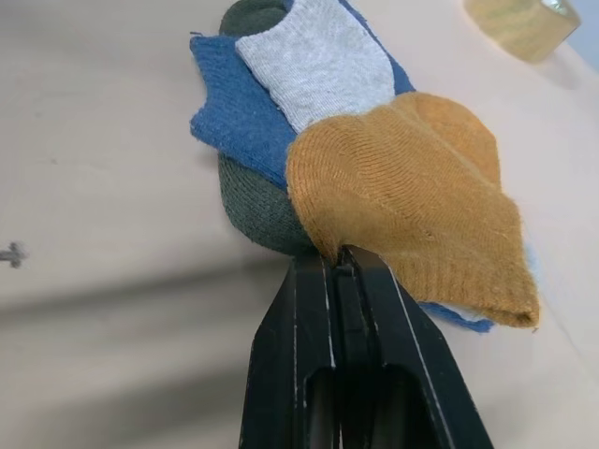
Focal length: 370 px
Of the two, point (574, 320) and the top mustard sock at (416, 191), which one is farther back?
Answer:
Point (574, 320)
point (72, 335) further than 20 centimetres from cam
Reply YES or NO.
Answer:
NO
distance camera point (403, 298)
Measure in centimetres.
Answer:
Roughly 6.9 centimetres
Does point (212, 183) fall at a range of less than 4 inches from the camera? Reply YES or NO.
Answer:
NO
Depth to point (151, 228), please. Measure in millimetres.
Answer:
Roughly 120 millimetres
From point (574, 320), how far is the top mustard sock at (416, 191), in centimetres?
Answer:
Roughly 13.8 centimetres
